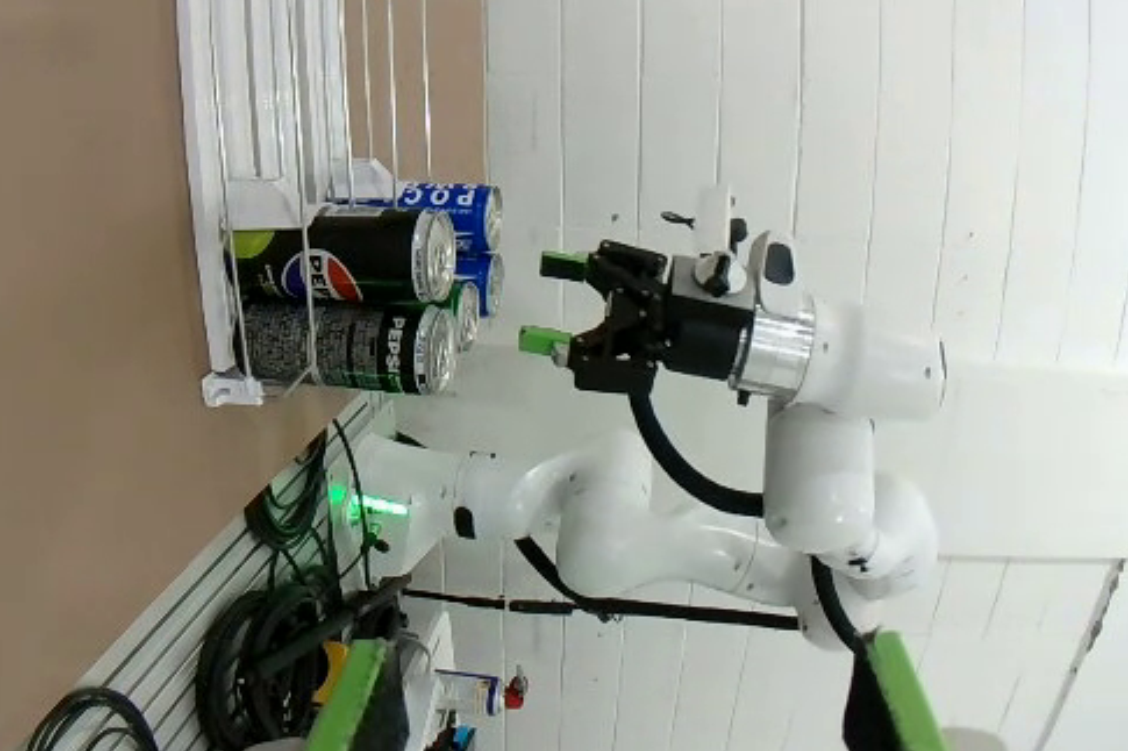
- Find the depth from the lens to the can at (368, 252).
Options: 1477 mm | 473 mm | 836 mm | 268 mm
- 473 mm
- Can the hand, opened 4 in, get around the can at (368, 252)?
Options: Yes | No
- Yes
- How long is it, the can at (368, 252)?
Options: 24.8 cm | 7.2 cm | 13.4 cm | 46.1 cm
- 13.4 cm
